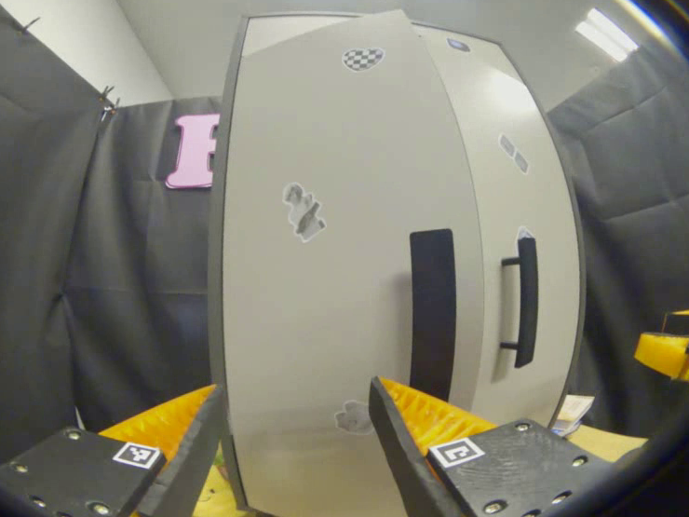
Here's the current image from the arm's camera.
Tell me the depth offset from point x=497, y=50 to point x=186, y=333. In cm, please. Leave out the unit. 51.4
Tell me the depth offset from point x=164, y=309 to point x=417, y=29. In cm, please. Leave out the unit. -53.8
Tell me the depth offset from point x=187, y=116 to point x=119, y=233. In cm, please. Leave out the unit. -15.7
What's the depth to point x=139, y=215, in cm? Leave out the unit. 96.7
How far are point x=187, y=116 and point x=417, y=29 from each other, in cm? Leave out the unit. 112.6
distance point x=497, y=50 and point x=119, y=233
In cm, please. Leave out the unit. 140.1
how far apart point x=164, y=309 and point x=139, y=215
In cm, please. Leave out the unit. 44.3
